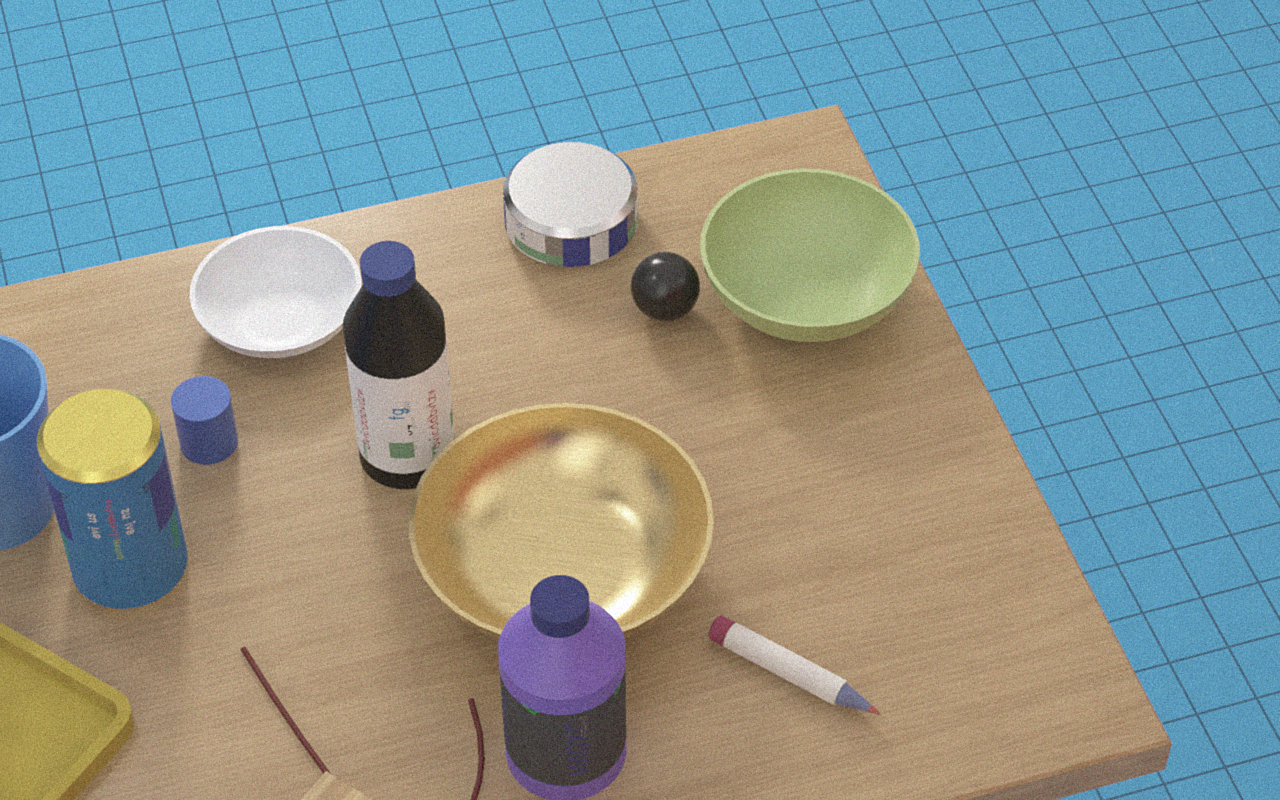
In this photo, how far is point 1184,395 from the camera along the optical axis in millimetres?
2422

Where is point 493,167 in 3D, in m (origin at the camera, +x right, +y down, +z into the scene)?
(-0.142, -0.226, 2.615)

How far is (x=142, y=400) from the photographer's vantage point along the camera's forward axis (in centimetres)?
146.2

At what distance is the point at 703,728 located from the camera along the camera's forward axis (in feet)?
4.81

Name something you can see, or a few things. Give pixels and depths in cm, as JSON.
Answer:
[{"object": "bottle", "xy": [397, 368], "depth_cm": 149.4}, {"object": "bowl", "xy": [809, 253], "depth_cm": 169.2}]

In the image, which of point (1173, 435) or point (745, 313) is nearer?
point (745, 313)

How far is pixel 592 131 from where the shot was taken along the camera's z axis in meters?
2.65

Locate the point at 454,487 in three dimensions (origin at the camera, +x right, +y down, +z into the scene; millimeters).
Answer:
(-106, 50, 1540)

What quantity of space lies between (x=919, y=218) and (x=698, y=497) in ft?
3.61

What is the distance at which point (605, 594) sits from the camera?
1.52m

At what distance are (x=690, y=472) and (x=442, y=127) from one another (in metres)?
1.19

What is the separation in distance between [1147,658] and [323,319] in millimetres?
885

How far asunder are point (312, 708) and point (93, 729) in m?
0.12

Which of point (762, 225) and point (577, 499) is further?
point (762, 225)

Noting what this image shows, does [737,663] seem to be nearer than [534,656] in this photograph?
No

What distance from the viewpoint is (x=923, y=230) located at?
255.8 centimetres

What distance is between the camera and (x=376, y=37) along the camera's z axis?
107.83 inches

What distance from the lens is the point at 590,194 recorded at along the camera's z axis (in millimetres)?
1684
